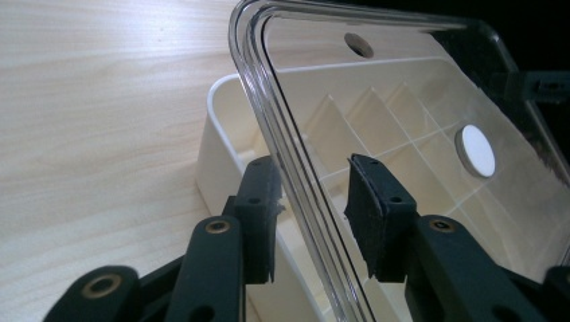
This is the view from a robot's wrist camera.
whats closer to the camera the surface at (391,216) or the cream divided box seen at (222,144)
the surface at (391,216)

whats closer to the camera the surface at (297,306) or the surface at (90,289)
the surface at (90,289)

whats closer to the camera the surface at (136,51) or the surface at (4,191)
the surface at (4,191)

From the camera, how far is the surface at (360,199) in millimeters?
91 millimeters

